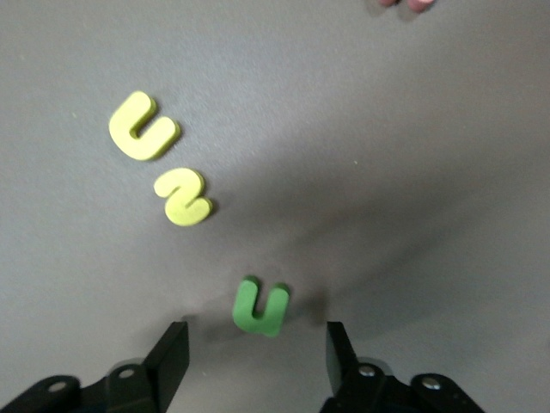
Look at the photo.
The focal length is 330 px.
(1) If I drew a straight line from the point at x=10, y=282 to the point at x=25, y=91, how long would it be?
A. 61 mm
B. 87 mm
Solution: B. 87 mm
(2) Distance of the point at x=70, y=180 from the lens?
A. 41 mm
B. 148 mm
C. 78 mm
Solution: B. 148 mm
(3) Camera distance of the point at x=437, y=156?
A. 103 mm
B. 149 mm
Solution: B. 149 mm
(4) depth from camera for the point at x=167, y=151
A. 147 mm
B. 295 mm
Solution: A. 147 mm
